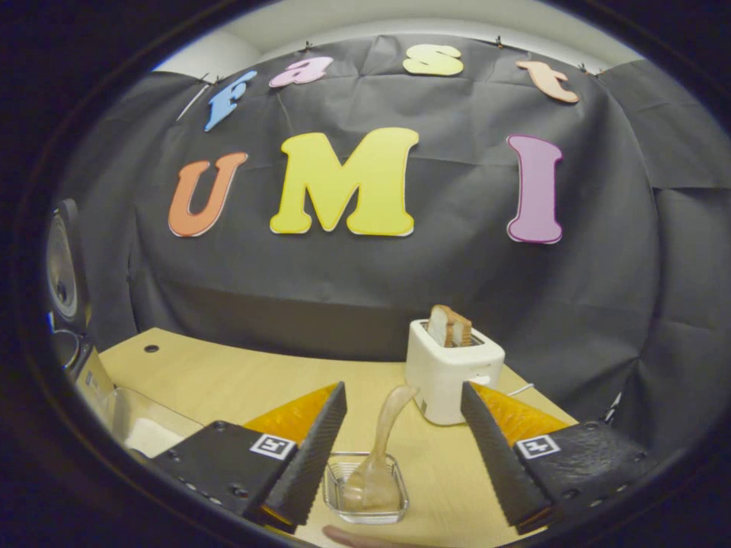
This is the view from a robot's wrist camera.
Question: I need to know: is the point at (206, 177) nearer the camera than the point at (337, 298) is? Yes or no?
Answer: No.

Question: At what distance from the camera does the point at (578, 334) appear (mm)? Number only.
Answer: 447

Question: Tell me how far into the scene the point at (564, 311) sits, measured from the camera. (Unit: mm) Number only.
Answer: 465

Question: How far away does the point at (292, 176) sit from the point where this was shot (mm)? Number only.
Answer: 576

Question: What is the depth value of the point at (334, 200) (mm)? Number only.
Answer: 549

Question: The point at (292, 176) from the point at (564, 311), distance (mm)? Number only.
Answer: 779

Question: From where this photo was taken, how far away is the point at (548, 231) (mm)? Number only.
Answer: 433

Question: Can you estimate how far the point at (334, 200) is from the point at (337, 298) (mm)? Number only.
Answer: 251

